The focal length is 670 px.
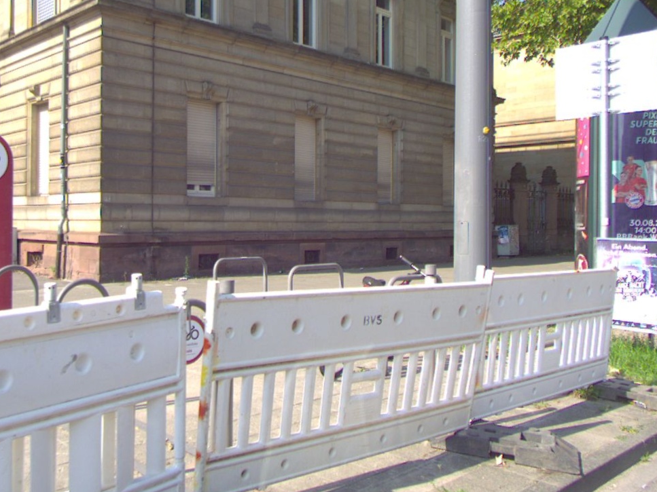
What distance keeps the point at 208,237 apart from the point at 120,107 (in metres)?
3.40

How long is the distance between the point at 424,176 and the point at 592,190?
9212 millimetres

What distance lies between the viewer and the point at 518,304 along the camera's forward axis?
16.0ft

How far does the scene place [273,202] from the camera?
1634 cm

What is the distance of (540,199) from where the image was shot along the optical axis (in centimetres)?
2784

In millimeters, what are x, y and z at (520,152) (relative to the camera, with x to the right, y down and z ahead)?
(8404, -4076, 32098)

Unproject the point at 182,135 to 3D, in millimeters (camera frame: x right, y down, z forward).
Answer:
(-3130, -2288, 14124)

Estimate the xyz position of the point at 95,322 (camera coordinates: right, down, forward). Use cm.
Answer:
(-286, 92, 802)

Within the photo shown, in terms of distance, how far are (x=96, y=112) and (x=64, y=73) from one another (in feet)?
4.66

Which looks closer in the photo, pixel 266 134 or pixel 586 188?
pixel 586 188

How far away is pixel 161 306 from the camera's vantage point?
9595mm

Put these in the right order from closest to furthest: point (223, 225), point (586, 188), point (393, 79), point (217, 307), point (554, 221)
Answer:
point (217, 307) → point (586, 188) → point (223, 225) → point (393, 79) → point (554, 221)

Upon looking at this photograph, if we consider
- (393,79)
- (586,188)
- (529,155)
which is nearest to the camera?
(586,188)

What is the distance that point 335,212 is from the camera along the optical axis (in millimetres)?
18075

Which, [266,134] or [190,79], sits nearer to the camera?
[190,79]

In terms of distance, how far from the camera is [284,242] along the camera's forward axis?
1660cm

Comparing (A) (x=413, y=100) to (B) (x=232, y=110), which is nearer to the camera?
(B) (x=232, y=110)

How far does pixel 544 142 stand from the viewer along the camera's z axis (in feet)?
103

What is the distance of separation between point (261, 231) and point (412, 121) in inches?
277

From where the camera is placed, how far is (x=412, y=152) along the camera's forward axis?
2071cm

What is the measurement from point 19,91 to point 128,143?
4116 mm

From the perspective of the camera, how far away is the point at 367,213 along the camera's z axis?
19.1 m

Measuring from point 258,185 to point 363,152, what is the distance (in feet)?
13.5
